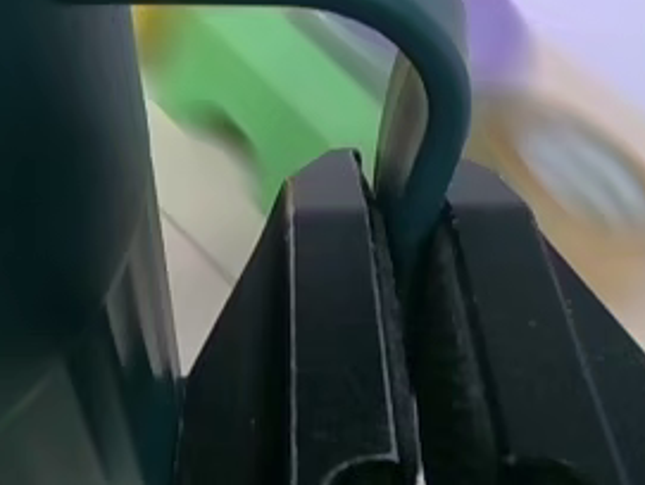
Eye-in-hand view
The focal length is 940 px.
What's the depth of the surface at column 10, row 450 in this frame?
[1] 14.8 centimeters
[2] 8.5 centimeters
2
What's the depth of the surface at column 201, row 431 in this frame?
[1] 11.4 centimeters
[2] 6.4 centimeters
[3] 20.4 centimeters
2
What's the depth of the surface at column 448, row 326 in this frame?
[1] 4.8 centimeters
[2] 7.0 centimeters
2
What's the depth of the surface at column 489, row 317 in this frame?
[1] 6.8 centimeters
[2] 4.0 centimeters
1
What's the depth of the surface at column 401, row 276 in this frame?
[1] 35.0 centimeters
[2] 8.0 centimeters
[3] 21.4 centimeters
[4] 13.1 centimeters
2
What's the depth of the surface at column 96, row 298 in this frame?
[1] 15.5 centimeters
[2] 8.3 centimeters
2
